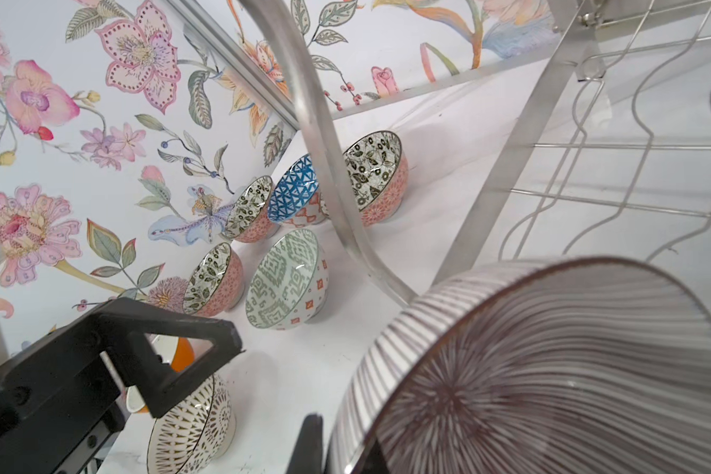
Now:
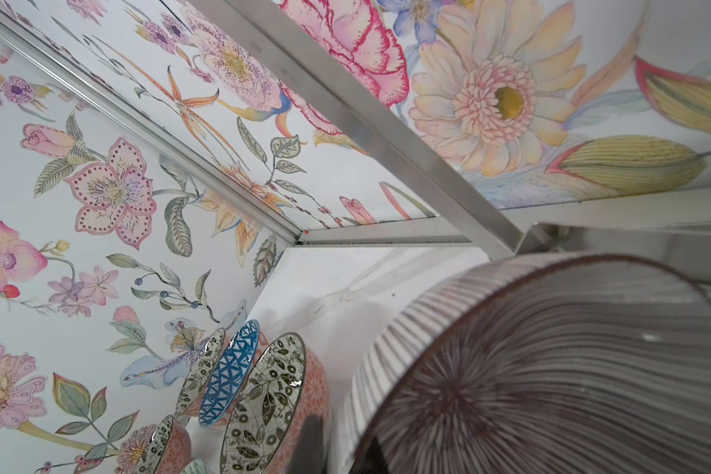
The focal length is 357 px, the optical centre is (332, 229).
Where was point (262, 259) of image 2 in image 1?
[271, 142]
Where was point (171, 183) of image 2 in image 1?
[194, 55]
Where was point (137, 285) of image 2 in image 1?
[163, 148]
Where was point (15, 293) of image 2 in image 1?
[48, 136]
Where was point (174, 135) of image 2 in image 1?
[202, 5]
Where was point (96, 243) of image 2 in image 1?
[125, 100]
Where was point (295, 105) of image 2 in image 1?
out of view
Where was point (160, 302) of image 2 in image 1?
[183, 167]
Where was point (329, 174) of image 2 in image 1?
[373, 40]
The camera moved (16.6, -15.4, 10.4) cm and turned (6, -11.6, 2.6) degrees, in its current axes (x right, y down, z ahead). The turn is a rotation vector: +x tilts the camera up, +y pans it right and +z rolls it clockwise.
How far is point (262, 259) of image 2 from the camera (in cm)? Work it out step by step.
In image 1: (271, 142)
Lens distortion: small
With the camera's turn undone = (271, 142) rotated by (-6, 11.6, -2.6) degrees = (341, 183)
Shift in x = 341 − 262 = 79 px
Pixels from centre = 341 − 332 = 9 px
Depth = (focal length × move right − pixels from centre × move ahead) ÷ shift = (357 × 16.6 − 9 × 10.4) ÷ 79 = (5926.2 − 93.6) ÷ 79 = 5832.6 ÷ 79 = 73.8 cm
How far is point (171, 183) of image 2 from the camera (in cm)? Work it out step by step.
In image 1: (194, 55)
Lens distortion: small, but non-square pixels can throw off triangulation
Depth ≈ 66.7 cm
